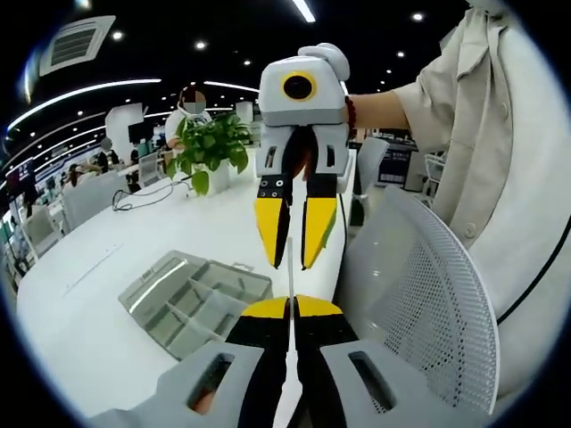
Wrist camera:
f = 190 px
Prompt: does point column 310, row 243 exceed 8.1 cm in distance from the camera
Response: yes

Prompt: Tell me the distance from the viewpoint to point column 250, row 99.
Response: around 518.0 cm

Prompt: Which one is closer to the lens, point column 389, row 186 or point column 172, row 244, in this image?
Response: point column 389, row 186

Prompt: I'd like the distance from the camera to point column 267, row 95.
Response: around 13.5 cm

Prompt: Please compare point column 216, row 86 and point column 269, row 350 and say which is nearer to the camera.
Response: point column 269, row 350

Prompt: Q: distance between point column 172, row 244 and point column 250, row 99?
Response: around 617.1 cm

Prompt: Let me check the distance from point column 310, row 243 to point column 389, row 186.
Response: around 22.9 cm

